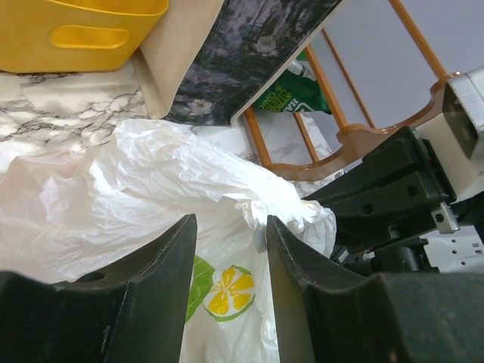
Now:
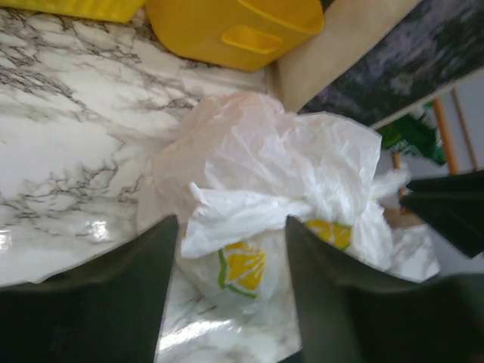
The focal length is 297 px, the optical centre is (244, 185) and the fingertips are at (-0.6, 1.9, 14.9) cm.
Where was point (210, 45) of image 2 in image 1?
[46, 54]
